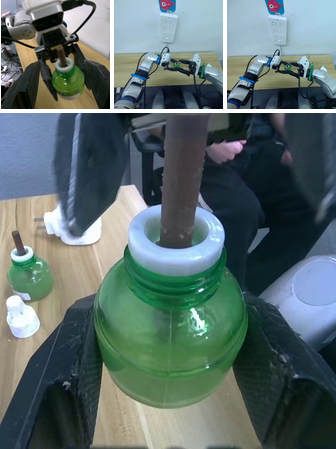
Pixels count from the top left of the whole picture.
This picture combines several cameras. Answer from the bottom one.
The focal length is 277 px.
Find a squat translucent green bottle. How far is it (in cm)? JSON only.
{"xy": [170, 331], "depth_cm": 6.3}
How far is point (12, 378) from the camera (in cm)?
23.2
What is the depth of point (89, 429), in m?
0.07
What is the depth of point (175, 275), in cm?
5.8
